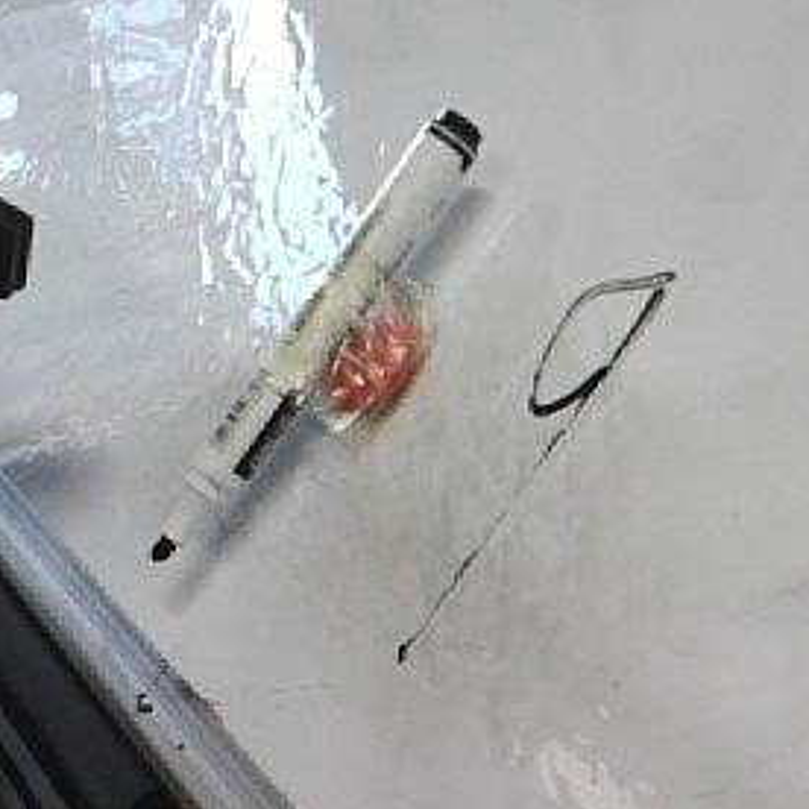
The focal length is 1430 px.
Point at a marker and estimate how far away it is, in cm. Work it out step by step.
Location: (405, 209)
Opposite edges: (164, 562), (464, 122)
Apparent size = sqrt((464 - 164)**2 + (562 - 122)**2) = 533 px
Physical size ~ 14.3 cm
Distance = focal length * physical size / apparent size = 1430 * 14.3 / 533 = 38.4 cm
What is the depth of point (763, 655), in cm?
27.5
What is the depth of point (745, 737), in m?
0.270
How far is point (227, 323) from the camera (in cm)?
42.9
